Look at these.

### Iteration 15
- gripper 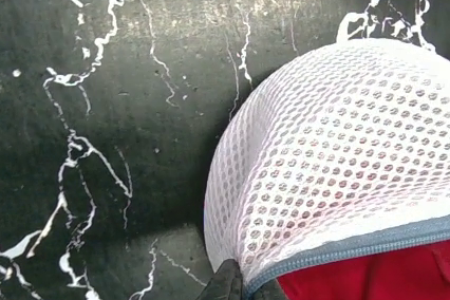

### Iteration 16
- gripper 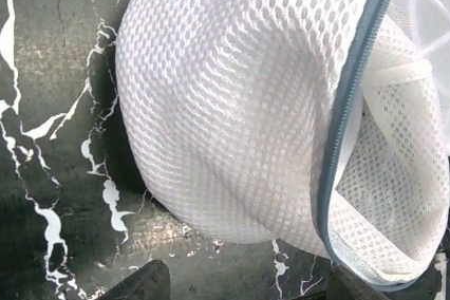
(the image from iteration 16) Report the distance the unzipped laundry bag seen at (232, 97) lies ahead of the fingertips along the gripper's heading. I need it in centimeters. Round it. 6cm
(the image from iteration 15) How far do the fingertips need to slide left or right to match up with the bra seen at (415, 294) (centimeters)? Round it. Right 8cm
